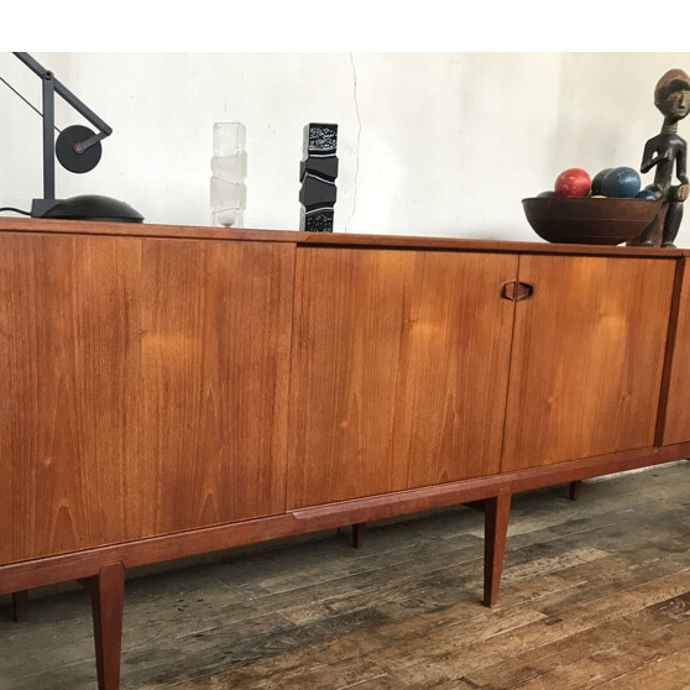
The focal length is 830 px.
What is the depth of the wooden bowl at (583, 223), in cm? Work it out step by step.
Edge pixels: (522, 208), (657, 215)
True size ~ 34.4 cm
Size in the image = sqrt((657 - 522)**2 + (215 - 208)**2) = 135 px
Depth = focal length * true size / size in the image = 830 * 34.4 / 135 = 211.5 cm
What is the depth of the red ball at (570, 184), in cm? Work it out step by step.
Edge pixels: (554, 182), (591, 182)
True size ~ 9.7 cm
Size in the image = 591 - 554 = 37 px
Depth = focal length * true size / size in the image = 830 * 9.7 / 37 = 217.6 cm
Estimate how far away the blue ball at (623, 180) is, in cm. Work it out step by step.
Edge pixels: (601, 183), (641, 183)
True size ~ 10.2 cm
Size in the image = 641 - 601 = 40 px
Depth = focal length * true size / size in the image = 830 * 10.2 / 40 = 211.7 cm
